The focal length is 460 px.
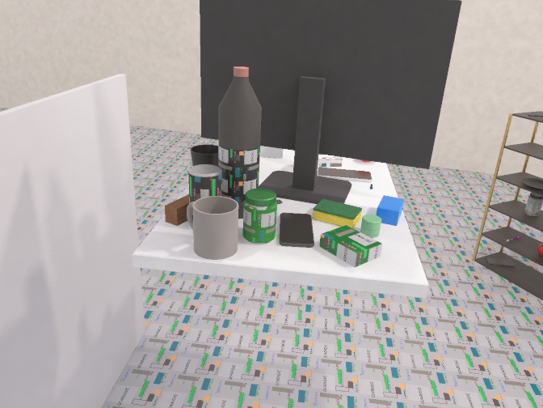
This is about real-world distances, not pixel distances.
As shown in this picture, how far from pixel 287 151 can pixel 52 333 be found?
846 mm

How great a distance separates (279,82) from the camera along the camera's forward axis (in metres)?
1.092

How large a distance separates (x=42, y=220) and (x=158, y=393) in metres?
0.826

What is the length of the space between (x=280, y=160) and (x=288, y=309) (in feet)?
3.153

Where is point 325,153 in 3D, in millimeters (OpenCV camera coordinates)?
(131, -123, 1122)

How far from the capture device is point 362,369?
1788 mm

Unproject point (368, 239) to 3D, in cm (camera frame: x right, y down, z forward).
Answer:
(18.4, 6.7, 87.6)

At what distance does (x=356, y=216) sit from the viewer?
0.989 metres

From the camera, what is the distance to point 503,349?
1.935 m

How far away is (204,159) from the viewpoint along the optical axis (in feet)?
3.554

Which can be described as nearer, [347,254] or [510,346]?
[347,254]

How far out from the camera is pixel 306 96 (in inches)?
41.66

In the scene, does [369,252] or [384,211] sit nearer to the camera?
[369,252]

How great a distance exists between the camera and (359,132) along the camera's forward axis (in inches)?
42.44

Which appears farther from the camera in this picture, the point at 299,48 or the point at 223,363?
the point at 223,363

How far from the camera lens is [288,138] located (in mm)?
1138

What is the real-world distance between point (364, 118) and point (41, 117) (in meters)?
0.756
